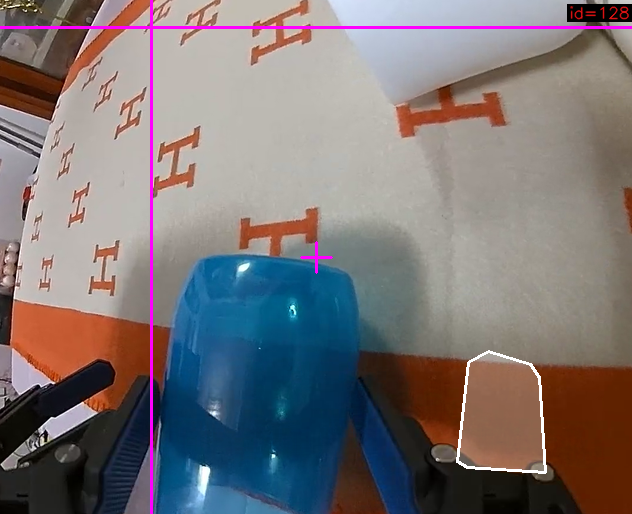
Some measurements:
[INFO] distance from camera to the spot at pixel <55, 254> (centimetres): 32.7
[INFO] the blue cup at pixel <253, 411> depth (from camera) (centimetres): 9.2
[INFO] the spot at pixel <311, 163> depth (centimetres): 16.3
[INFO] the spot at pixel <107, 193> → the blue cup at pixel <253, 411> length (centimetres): 26.2
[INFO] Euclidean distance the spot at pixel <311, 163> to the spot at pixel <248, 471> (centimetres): 12.8
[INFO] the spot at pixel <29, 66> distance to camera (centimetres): 82.2
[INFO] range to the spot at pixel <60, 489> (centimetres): 4.9
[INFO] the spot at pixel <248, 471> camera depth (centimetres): 8.7
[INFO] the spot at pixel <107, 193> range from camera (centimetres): 27.3
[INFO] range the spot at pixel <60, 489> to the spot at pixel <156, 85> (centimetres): 30.5
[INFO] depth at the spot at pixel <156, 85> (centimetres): 26.5
